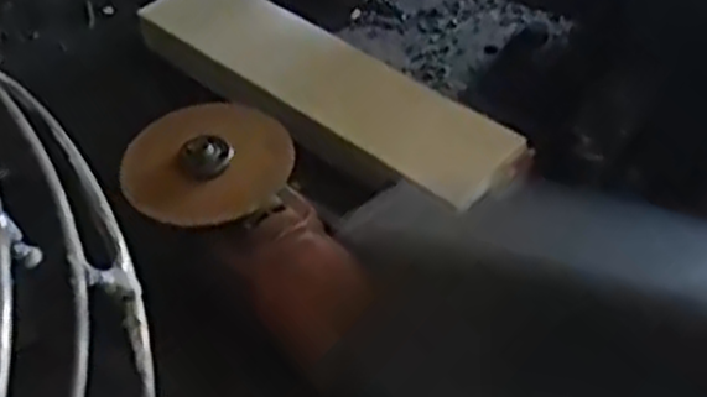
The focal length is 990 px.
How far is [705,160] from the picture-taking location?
0.632 m

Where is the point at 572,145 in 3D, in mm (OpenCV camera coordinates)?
(139, -34, 624)

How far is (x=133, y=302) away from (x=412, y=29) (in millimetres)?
592

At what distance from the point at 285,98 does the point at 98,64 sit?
181mm

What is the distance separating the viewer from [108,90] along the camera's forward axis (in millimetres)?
744

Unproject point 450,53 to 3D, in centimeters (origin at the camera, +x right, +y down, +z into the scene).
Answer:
(7.6, -11.4, 77.6)

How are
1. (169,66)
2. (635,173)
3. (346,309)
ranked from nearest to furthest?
(346,309) → (635,173) → (169,66)

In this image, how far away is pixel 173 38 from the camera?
72.2 cm

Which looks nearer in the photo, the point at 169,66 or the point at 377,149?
the point at 377,149

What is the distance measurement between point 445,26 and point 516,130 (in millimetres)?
188

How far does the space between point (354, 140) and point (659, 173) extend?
0.637 feet

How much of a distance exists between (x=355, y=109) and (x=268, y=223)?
14.5 cm

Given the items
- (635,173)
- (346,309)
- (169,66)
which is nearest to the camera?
(346,309)

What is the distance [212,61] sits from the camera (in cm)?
69.6

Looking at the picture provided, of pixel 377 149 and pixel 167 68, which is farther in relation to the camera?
pixel 167 68

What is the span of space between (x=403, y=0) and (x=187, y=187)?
13.76 inches

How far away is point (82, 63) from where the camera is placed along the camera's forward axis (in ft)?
2.498

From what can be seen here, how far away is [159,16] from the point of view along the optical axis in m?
0.736

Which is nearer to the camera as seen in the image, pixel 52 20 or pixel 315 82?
pixel 315 82

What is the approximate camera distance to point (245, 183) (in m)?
0.539

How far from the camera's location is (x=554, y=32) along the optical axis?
0.752m

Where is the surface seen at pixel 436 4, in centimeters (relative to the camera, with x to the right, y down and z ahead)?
(6.9, -16.1, 81.9)

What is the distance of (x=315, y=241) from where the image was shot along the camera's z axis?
54.6cm
